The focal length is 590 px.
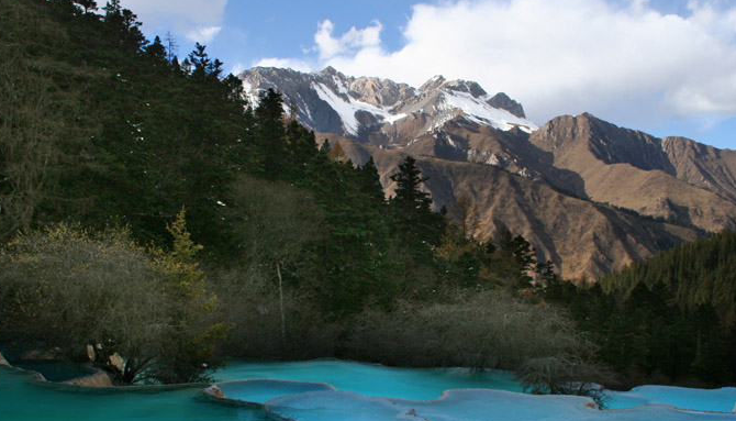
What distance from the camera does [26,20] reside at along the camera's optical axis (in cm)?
2072

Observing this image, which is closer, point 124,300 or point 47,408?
point 47,408

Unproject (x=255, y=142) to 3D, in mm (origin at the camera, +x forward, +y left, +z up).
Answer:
(36552, 7050, 4250)

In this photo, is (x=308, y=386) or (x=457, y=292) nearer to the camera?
(x=308, y=386)

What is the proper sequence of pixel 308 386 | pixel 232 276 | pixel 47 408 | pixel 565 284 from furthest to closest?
1. pixel 565 284
2. pixel 232 276
3. pixel 308 386
4. pixel 47 408

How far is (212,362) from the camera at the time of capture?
1567 cm

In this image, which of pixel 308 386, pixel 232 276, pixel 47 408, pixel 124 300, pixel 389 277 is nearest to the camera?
pixel 47 408

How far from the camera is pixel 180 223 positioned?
19.0 meters

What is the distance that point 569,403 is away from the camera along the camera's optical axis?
1348 cm

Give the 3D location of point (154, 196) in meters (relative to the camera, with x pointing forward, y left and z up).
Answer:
(25.23, 9.27, 0.61)

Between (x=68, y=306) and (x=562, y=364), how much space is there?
12.2m

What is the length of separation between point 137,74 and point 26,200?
1833cm

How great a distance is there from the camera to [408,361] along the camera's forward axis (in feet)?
74.8

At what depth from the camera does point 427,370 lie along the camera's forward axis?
69.2 ft

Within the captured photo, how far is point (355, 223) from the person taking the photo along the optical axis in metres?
32.6

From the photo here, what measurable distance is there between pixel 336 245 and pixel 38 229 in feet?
51.5

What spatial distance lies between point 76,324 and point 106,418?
411cm

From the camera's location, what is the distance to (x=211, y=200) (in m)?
27.9

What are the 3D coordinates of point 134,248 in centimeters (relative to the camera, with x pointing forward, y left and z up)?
(1620, 652, -108)

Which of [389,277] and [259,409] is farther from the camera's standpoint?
[389,277]

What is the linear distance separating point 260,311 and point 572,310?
2554 cm

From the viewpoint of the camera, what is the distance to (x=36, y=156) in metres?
19.3

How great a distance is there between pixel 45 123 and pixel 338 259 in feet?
52.2
